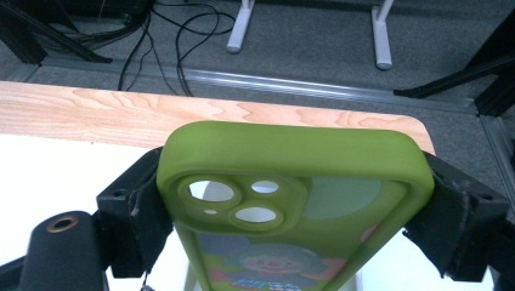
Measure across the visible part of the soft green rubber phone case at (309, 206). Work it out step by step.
Actual size ≈ 7.3 cm
Endpoints: (167, 206), (422, 206)
Size in the image = 422 − 167 = 255 px
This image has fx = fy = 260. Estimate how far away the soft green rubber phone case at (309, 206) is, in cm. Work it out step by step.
Distance from the camera = focal length × actual size ÷ size in the image = 260 × 7.3 ÷ 255 = 7.4 cm
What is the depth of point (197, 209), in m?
0.080
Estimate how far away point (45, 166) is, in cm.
28.3
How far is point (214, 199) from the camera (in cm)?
7.7
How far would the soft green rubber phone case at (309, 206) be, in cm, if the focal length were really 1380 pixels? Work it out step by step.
Distance from the camera = focal length × actual size ÷ size in the image = 1380 × 7.3 ÷ 255 = 39.5 cm
